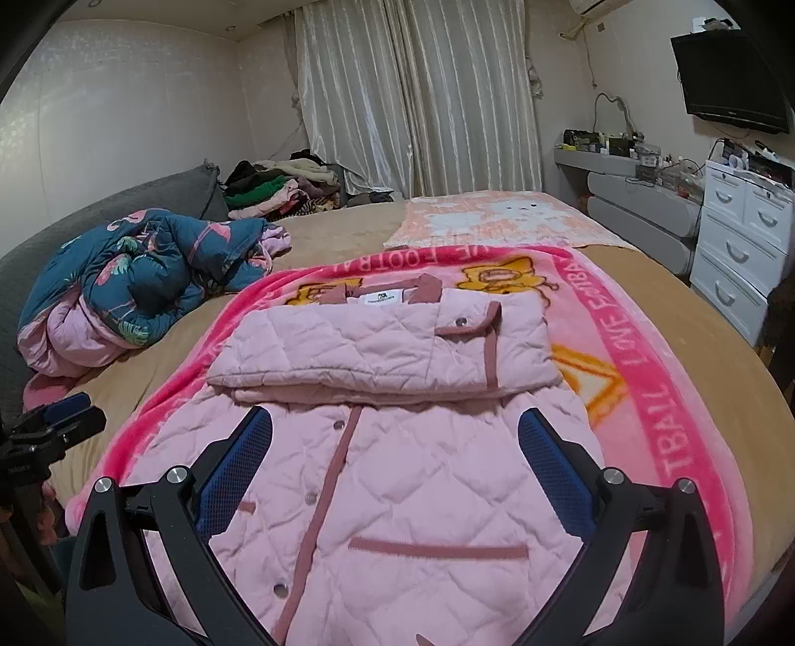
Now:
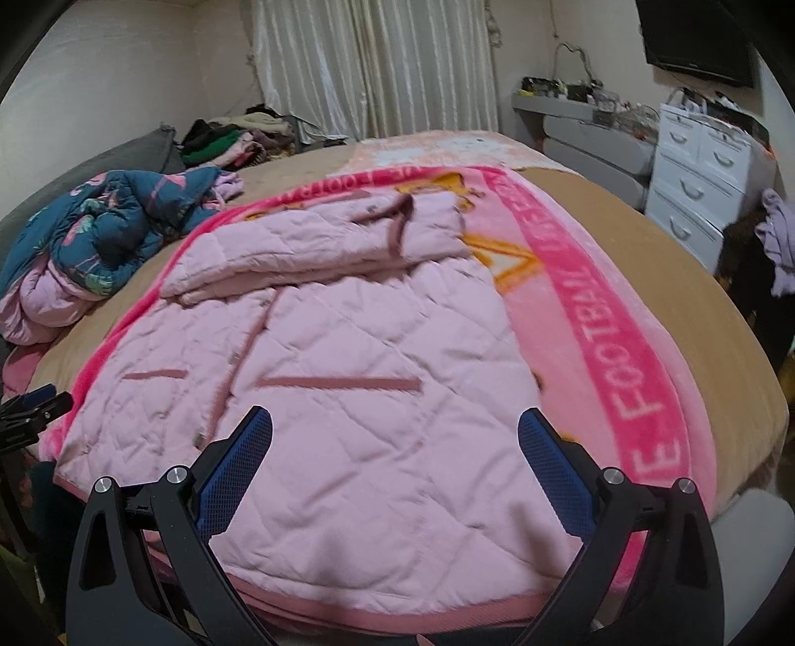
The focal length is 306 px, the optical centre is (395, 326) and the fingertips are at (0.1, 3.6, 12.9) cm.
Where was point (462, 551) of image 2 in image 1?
out of view
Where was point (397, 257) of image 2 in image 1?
[495, 389]
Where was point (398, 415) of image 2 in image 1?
[509, 584]
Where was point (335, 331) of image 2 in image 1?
[431, 480]
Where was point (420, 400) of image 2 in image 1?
[527, 567]
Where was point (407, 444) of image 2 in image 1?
[517, 610]
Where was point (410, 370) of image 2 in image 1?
[518, 536]
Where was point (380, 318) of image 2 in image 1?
[482, 471]
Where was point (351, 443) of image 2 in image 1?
[462, 613]
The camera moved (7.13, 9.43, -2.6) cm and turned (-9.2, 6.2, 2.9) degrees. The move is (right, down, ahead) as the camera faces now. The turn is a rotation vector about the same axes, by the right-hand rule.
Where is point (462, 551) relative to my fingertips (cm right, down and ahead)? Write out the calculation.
Same point in image 1: out of view, so can't triangulate
Estimated depth ≈ 12.9 cm
Right of the camera ≈ 3.6 cm
Down from the camera ≈ 12.2 cm
From the fingertips = (right, down, depth) - fingertips = (3.6, 12.2, 12.9) - (0.1, 3.6, 12.9) = (3.5, 8.6, 0.0) cm
Between the fingers? no
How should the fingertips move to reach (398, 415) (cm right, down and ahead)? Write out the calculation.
Same point in image 1: (509, 584)
Lens distortion: too large to triangulate
Estimated depth ≈ 21.3 cm
Right of the camera ≈ 0.3 cm
Down from the camera ≈ 6.4 cm
From the fingertips = (right, down, depth) - fingertips = (0.3, 6.4, 21.3) - (0.1, 3.6, 12.9) = (0.2, 2.8, 8.4) cm
Between the fingers? no
